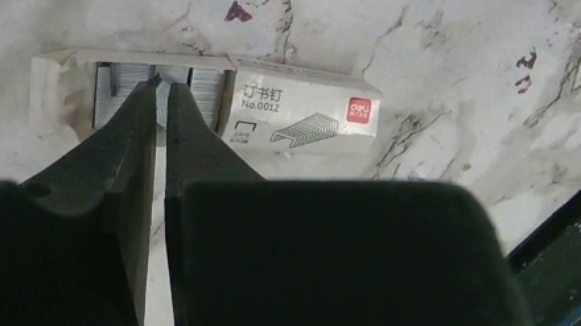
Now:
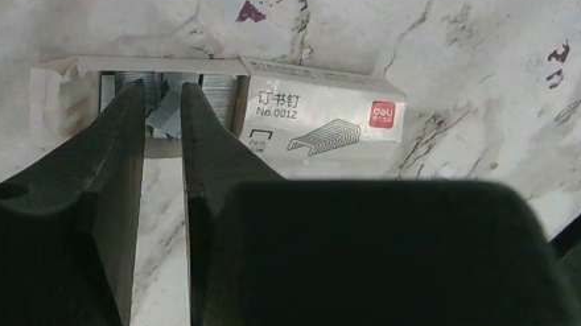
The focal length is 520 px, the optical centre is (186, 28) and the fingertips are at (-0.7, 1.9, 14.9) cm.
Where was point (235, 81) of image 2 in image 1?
[222, 75]
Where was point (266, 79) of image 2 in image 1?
[251, 74]
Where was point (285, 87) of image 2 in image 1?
[269, 82]
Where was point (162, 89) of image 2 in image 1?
[154, 81]
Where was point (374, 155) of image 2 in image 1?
[352, 149]
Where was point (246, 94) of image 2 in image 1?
[232, 88]
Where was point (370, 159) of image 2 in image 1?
[349, 153]
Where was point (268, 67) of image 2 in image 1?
[254, 64]
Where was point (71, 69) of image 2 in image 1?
[70, 60]
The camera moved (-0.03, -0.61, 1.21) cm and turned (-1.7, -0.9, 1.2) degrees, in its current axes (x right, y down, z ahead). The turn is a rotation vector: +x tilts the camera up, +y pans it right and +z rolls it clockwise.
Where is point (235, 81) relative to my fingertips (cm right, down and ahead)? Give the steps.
In image 1: (222, 75)
Lens distortion: small
Corrected for the turn = (222, 75) rotated by (1.7, 0.9, -1.2) degrees = (231, 59)
Shift in y = 59 - 81 = -22 px
Pixels from centre = 59 - 28 = 31 px
Depth = (focal length · move down - pixels from centre · move ahead) / shift = (520 · (-0.61) - 31 · 1.21) / (-22) = (-317.2 - 37.51) / (-22) = -354.71 / (-22) = 16.1 cm
Right of the camera = (x - centre x) · depth / focal length = (235 - 186) · 16.1 / 520 = 1.5 cm
Down from the camera = (y - centre y) · depth / focal length = (81 - 28) · 16.1 / 520 = 1.6 cm
Offset = (right, down, depth) - fingertips = (1.5, 1.6, 16.1) - (-0.7, 1.9, 14.9) = (2.2, -0.3, 1.2) cm
Would closing now pinch that exact spot? maybe
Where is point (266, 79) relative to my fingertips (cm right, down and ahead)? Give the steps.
In image 1: (251, 74)
Lens distortion: small
Corrected for the turn = (251, 74) rotated by (1.7, 0.9, -1.2) degrees = (260, 57)
Shift in y = 57 - 79 = -22 px
Pixels from centre = 57 - 28 = 29 px
Depth = (focal length · move down - pixels from centre · move ahead) / shift = (520 · (-0.61) - 29 · 1.21) / (-22) = (-317.2 - 35.09) / (-22) = -352.29 / (-22) = 16.0 cm
Right of the camera = (x - centre x) · depth / focal length = (266 - 186) · 16.0 / 520 = 2.5 cm
Down from the camera = (y - centre y) · depth / focal length = (79 - 28) · 16.0 / 520 = 1.6 cm
Offset = (right, down, depth) - fingertips = (2.5, 1.6, 16.0) - (-0.7, 1.9, 14.9) = (3.2, -0.3, 1.1) cm
Would closing now pinch that exact spot? maybe
